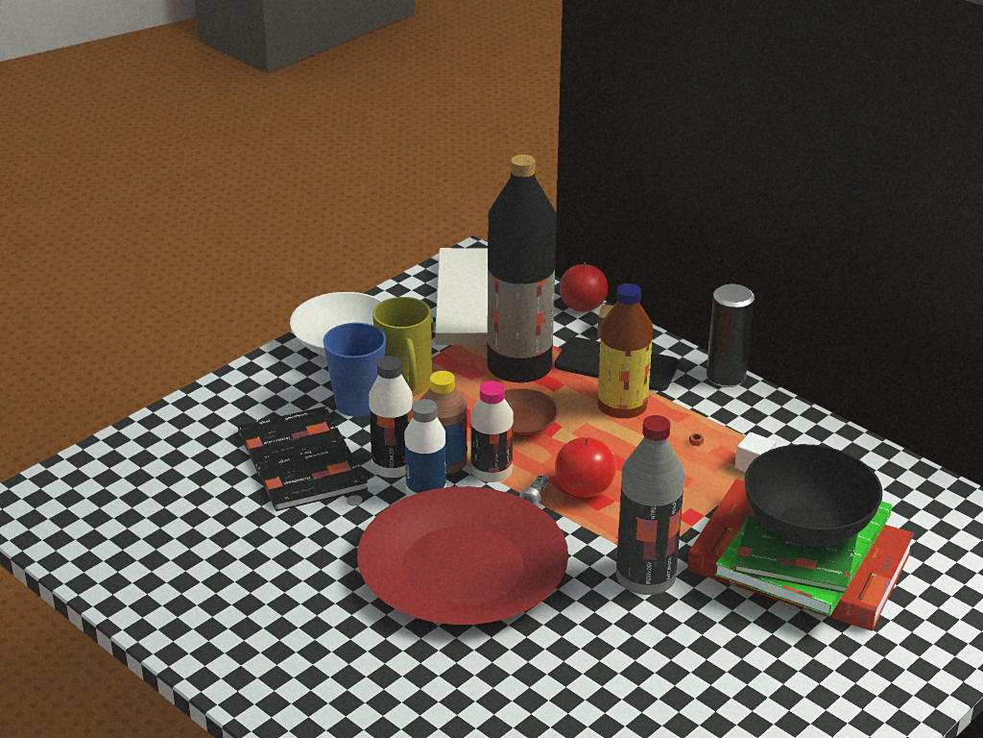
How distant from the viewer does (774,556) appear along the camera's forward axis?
2.020 metres

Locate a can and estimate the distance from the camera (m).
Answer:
(730, 335), 2.337 m

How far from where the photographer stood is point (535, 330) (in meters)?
2.351

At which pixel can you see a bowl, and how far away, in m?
[531, 410], 2.335 m

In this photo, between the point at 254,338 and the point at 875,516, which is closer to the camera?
the point at 875,516

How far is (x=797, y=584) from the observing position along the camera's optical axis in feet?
6.550

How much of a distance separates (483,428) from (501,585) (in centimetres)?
21.3

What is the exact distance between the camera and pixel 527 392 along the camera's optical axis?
92.31 inches

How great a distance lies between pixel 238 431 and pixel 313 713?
51.2 cm

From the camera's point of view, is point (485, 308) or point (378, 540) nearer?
point (378, 540)

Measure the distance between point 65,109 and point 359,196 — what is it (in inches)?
36.52

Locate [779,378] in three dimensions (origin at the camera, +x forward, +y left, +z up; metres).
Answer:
(2.672, -0.429, -0.014)

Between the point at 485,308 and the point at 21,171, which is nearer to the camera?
the point at 485,308

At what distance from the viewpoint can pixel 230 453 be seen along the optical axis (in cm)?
226.4

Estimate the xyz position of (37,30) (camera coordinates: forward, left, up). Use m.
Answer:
(4.985, 1.262, 0.941)

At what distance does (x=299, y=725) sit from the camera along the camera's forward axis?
1879 mm

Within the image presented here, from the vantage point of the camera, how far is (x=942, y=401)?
2470 millimetres

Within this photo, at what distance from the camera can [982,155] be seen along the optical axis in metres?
2.258

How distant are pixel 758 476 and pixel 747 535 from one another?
0.075 m
